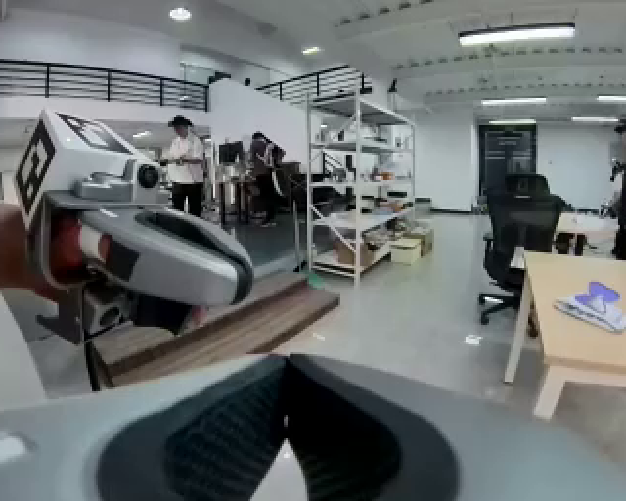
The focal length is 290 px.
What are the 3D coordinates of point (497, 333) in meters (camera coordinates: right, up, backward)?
(1.431, -0.672, -2.112)

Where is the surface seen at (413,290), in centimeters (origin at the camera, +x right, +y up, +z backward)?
(102.5, -41.9, -297.0)

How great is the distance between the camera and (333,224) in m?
3.104

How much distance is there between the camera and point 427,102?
5.630m

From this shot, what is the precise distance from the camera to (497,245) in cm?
211.1

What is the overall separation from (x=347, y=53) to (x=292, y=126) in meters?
4.341

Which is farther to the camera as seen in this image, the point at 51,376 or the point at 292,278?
the point at 292,278

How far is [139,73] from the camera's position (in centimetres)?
616.6

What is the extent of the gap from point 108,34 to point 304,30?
605.8 centimetres

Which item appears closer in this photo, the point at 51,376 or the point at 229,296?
the point at 229,296

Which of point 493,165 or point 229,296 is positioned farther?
point 493,165

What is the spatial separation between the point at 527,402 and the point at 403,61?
16.107 ft

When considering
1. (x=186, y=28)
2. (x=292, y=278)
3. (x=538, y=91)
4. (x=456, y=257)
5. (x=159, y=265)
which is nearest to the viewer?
(x=159, y=265)

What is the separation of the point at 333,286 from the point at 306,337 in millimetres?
983

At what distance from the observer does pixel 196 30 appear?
633.7cm

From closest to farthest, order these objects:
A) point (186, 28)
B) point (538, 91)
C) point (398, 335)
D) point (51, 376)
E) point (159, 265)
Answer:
point (159, 265), point (51, 376), point (398, 335), point (538, 91), point (186, 28)

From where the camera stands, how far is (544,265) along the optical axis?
120.3 cm

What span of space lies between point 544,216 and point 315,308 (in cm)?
184.1

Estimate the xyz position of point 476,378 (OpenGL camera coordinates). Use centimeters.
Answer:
(100.1, -80.3, -167.0)

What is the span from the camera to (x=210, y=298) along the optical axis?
141 millimetres

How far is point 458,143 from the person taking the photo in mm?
5658

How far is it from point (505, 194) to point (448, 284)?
1.405 m

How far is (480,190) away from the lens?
612.5 centimetres
